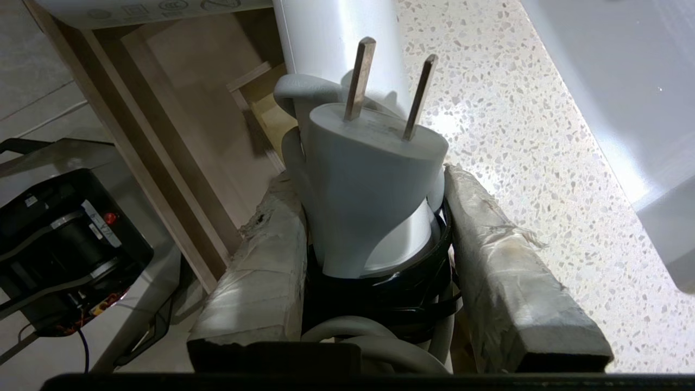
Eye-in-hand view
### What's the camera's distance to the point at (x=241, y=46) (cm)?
Its depth is about 72.3 cm.

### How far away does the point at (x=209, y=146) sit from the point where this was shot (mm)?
It's about 746 mm away.

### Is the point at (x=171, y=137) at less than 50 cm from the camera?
Nope.

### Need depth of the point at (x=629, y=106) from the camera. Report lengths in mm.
Roughly 427 mm.

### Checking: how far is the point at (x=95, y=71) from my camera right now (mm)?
Depth: 639 mm.

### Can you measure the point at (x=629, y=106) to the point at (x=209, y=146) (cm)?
Approximately 71.3 cm.

